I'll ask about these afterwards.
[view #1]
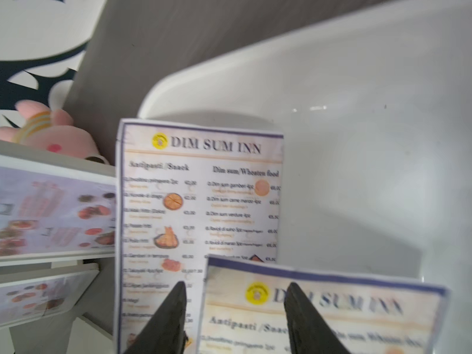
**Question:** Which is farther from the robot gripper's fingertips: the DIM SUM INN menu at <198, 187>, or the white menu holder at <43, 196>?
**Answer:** The white menu holder

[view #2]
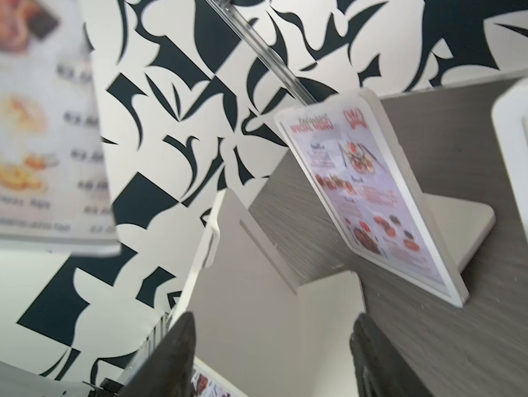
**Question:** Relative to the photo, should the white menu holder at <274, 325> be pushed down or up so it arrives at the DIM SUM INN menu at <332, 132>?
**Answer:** Up

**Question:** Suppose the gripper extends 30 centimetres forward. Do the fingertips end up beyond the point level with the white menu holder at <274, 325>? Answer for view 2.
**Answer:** Yes

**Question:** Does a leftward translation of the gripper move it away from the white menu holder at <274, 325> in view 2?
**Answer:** No

